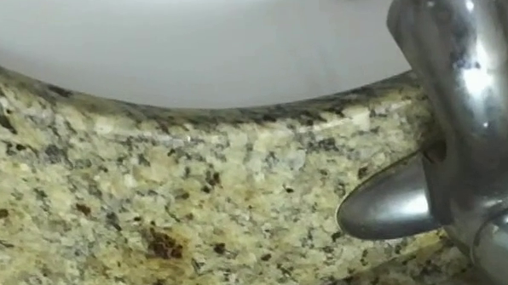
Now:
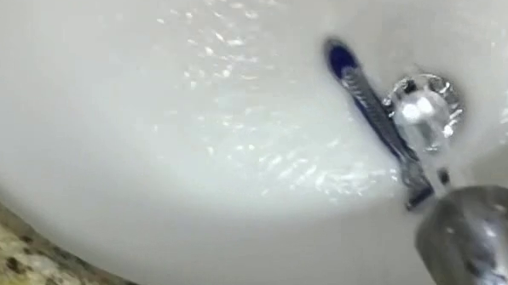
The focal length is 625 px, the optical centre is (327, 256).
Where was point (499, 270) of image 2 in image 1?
[478, 47]
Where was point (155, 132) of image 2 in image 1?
out of view
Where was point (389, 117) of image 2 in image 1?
out of view
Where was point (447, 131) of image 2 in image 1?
out of view
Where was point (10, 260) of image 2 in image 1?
out of view
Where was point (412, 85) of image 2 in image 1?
out of view
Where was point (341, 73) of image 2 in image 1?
out of view
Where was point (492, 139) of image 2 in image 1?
out of view
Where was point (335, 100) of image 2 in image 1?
out of view
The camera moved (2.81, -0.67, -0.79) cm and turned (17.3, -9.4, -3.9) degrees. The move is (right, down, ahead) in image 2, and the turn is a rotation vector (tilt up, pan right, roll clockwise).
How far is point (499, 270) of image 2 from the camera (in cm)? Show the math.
Same point in image 1: (478, 47)
Lens distortion: small
Without the rotation = (478, 47) rotated by (-17.3, 9.4, 3.9) degrees = (589, 252)
Shift in x = 589 - 499 = 90 px
Pixels from centre = 589 - 327 = 262 px
Depth = (focal length * move right - pixels from centre * move ahead) / shift = (625 * 2.81 - 262 * (-0.79)) / 90 = (1756.25 - (-206.98)) / 90 = 1963.23 / 90 = 21.8 cm
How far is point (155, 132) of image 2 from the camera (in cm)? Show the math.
Same point in image 1: out of view, so can't triangulate
Estimated depth ≈ 30.2 cm
